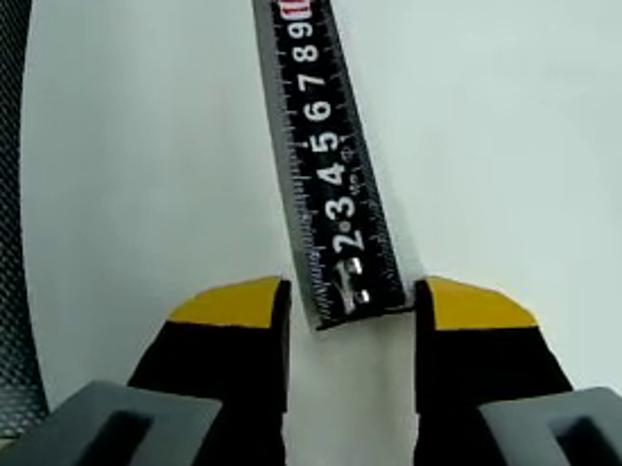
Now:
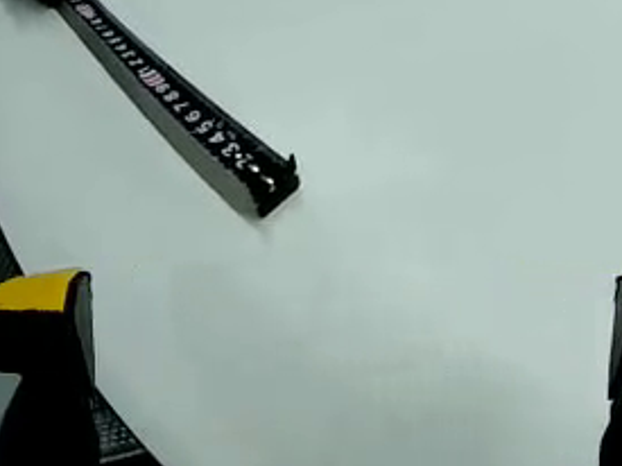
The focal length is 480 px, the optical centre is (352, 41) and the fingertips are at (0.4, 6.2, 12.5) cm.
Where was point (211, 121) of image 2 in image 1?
[331, 106]
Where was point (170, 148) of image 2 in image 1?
[261, 94]
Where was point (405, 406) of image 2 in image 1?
out of view
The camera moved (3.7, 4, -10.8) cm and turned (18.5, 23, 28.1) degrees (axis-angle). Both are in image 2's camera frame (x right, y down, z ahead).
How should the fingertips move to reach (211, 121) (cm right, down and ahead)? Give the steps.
In image 1: (331, 106)
Lens distortion: small
With the camera's turn undone = (331, 106) rotated by (-18.5, -23, -28.1) degrees = (202, 344)
Disparity in y = 344 - 121 = 223 px
Pixels from centre = 344 - 41 = 303 px
Depth = (focal length · move down - pixels from centre · move ahead) / disparity = (480 · 4 - 303 · (-10.8)) / 223 = (1920 - (-3272.4)) / 223 = 5192.4 / 223 = 23.3 cm
Right of the camera ≈ -7.1 cm
Down from the camera ≈ 4.0 cm
Offset = (right, down, depth) - fingertips = (-7.1, 4.0, 23.3) - (0.4, 6.2, 12.5) = (-7.5, -2.2, 10.8) cm
Between the fingers? no
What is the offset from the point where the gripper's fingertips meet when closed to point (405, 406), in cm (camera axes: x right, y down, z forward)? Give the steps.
In image 1: out of view, so can't triangulate
Depth ≈ 14.0 cm
Right of the camera ≈ 2.0 cm
Down from the camera ≈ 13.6 cm
Offset = (right, down, depth) - fingertips = (2.0, 13.6, 14.0) - (0.4, 6.2, 12.5) = (1.6, 7.4, 1.5) cm
Between the fingers? no
